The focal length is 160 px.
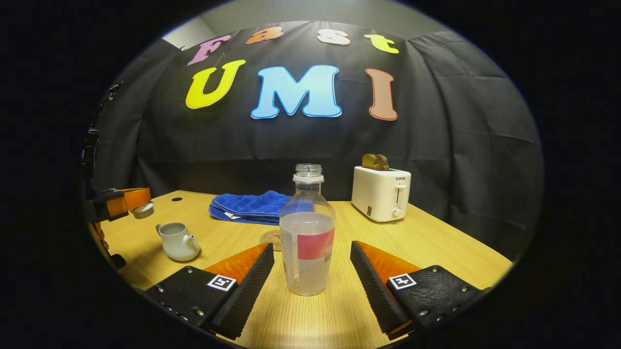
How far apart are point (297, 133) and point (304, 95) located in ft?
0.516

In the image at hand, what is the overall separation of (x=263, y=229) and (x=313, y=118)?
39.0 centimetres

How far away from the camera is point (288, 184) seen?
51.0 centimetres

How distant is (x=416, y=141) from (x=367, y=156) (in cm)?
25.7

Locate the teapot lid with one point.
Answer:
(142, 209)

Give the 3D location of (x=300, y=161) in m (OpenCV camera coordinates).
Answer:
(-0.034, -0.064, 0.492)

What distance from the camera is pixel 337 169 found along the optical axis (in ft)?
1.626

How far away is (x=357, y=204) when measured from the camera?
1.411ft

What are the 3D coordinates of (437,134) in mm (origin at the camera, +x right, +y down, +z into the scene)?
(503, -201, 435)

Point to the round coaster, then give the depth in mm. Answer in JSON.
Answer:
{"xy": [271, 238], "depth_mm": 262}

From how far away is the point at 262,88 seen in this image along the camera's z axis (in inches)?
17.49

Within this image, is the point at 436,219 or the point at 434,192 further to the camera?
the point at 434,192

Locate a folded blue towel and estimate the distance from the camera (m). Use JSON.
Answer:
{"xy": [250, 206], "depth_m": 0.372}

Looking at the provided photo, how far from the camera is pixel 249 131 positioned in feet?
1.547

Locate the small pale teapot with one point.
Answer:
[177,241]

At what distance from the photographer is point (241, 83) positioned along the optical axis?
17.30 inches

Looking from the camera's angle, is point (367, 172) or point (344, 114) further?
point (344, 114)

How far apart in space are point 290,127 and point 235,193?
338 mm

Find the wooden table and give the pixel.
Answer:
[436, 242]

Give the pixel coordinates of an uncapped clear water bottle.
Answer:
(307, 237)

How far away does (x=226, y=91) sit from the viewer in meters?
0.432

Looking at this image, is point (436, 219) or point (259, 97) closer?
point (436, 219)

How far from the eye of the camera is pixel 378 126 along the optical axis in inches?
18.36
